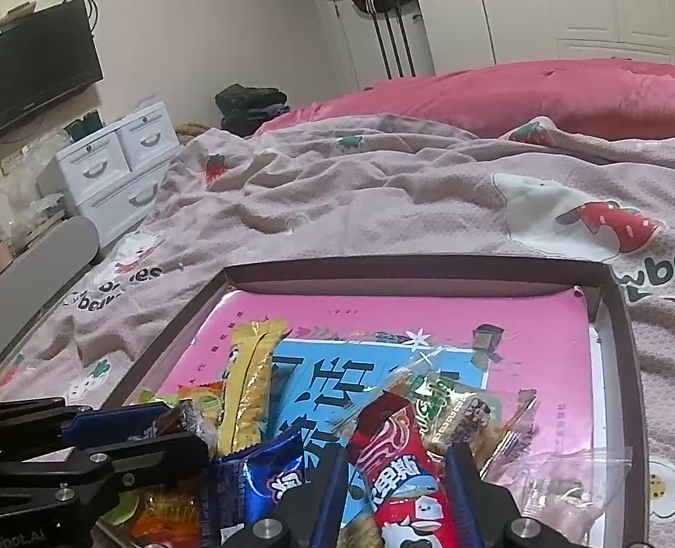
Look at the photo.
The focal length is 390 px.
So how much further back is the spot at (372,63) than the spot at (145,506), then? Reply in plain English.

The spot at (372,63) is farther from the camera than the spot at (145,506) by 2874 mm.

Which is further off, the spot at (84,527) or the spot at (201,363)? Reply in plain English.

Checking the spot at (84,527) against the spot at (201,363), the farther from the camera turns out to be the spot at (201,363).

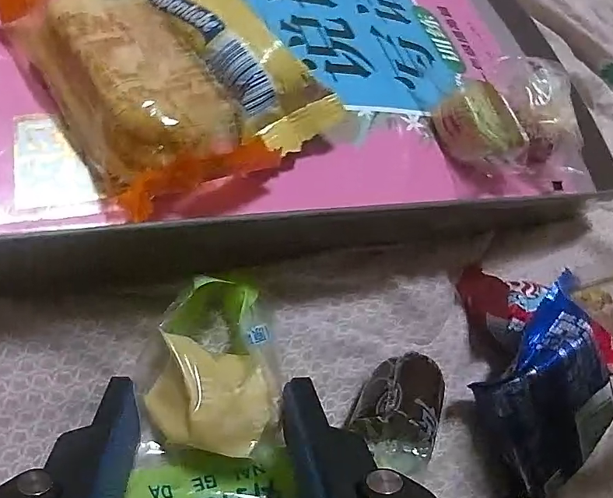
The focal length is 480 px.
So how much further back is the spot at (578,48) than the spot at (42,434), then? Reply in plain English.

The spot at (578,48) is farther from the camera than the spot at (42,434) by 234 mm.

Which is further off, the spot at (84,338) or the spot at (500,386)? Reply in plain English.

Checking the spot at (84,338) against the spot at (500,386), the farther from the camera turns out to be the spot at (500,386).

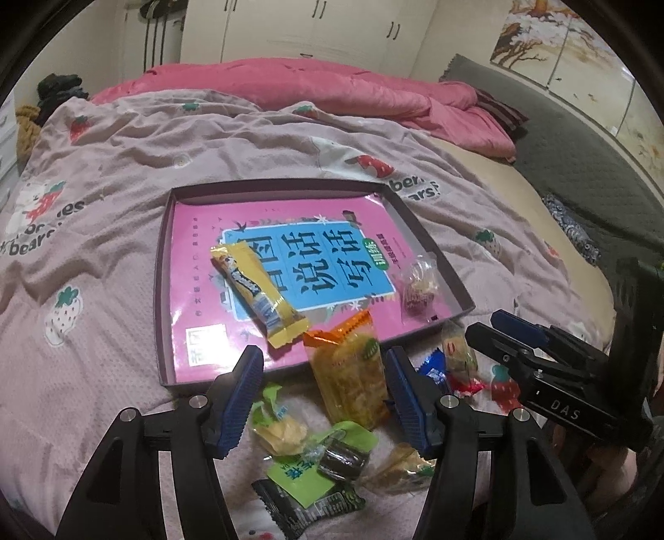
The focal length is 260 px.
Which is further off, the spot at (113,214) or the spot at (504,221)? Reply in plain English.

Checking the spot at (113,214) against the spot at (504,221), the farther from the camera turns out to be the spot at (504,221).

